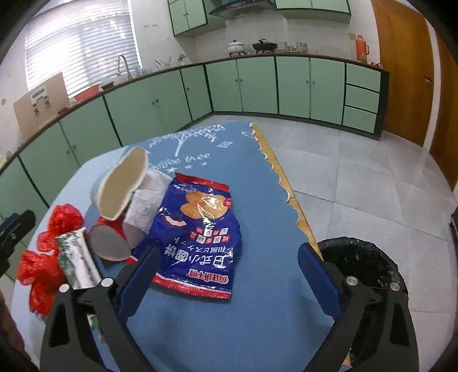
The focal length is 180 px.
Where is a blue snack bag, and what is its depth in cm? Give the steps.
Position in the image: (200, 229)
Edges: (152, 224), (241, 249)
Size in the image = sqrt((241 - 152)**2 + (249 - 224)**2) = 92 px
Actual size ~ 8.4 cm
Distance from the camera = focal length * actual size / size in the image = 180 * 8.4 / 92 = 16.4 cm
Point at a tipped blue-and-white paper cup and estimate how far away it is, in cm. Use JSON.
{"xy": [120, 186], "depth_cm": 14.2}
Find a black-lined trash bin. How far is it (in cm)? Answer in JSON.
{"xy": [360, 263], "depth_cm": 32.7}
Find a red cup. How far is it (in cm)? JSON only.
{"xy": [110, 245], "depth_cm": 14.2}
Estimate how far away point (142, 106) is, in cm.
136.3
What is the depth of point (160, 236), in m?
0.145
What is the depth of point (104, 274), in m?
0.148
